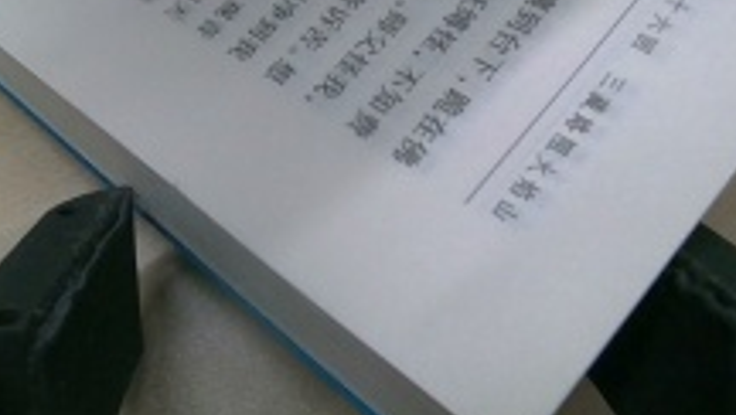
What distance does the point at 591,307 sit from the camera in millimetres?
80

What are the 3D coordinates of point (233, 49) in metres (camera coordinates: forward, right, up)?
(0.095, -0.018, 0.021)

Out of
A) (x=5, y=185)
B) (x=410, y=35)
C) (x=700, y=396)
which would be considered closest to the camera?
(x=700, y=396)

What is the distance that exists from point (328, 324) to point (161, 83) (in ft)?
0.126

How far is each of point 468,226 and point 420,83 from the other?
0.020 m

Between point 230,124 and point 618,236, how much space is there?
0.046 m

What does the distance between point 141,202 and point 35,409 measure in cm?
4.4

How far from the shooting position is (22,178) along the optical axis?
0.117m

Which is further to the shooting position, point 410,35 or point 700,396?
point 410,35

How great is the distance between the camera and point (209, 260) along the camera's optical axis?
9.8 centimetres

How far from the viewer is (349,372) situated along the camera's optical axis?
86mm

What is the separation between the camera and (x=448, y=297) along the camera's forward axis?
0.080m

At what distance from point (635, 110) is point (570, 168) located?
11 mm

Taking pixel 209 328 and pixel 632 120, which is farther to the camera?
pixel 209 328

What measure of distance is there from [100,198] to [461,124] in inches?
1.74

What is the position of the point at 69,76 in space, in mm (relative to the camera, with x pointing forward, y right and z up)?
(94, -39, 17)

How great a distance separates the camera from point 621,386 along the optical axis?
9.0 cm

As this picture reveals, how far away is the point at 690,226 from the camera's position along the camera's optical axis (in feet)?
0.274

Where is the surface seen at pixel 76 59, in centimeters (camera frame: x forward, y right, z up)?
(9.5, -3.9, 2.0)

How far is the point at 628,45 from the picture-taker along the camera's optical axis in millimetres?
94

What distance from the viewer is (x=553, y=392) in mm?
77

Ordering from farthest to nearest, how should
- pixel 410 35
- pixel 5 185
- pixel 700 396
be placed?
pixel 5 185
pixel 410 35
pixel 700 396
